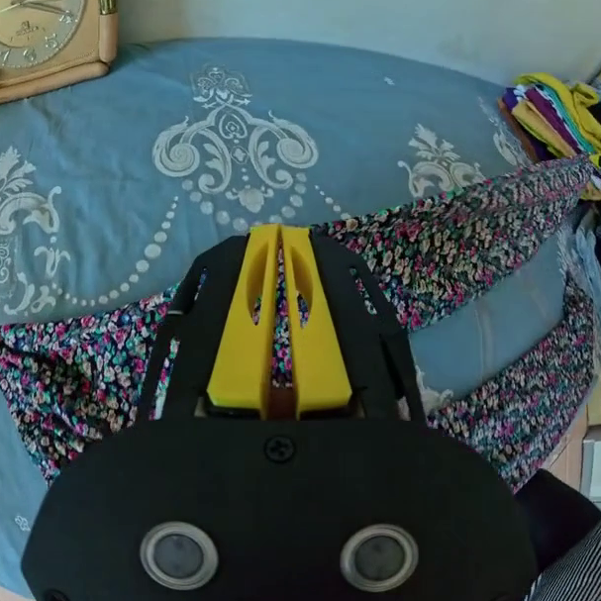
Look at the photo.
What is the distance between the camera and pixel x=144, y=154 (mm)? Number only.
295
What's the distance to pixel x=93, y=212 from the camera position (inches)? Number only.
10.4
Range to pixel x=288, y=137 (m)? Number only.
0.358
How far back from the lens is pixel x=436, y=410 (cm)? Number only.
32.6
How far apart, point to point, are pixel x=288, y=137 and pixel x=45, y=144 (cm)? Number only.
38.2
